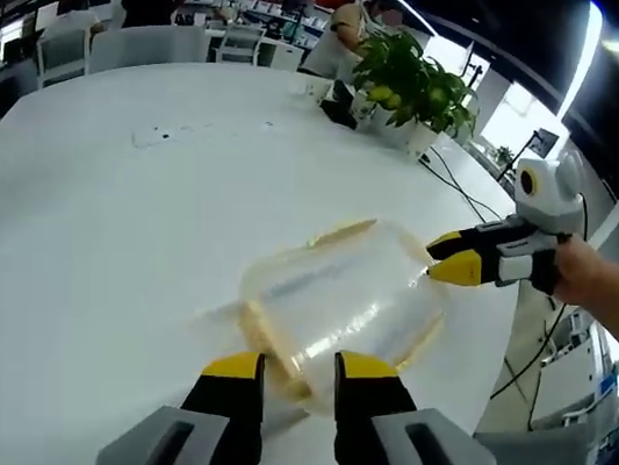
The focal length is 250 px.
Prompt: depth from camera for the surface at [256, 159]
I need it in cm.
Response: 35.2 cm

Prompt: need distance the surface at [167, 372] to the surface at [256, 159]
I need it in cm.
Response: 30.2 cm

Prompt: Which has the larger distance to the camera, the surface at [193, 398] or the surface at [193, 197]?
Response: The surface at [193, 197]

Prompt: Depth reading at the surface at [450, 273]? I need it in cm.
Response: 18.0 cm

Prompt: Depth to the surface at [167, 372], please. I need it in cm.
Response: 13.8 cm

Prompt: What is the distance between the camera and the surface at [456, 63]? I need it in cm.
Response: 388.9 cm

